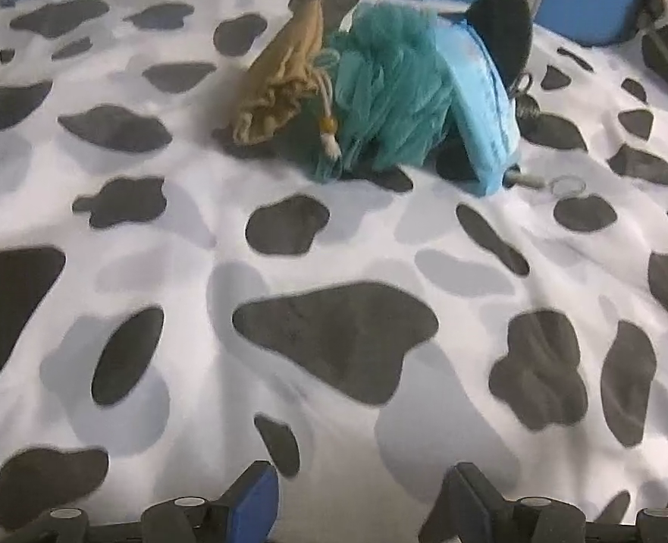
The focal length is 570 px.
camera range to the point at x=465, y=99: 37.0 centimeters
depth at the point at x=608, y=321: 33.3 centimeters
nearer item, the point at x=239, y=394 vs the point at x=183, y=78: the point at x=239, y=394
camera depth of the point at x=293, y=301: 30.4 centimeters
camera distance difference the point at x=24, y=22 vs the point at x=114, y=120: 10.0 centimeters
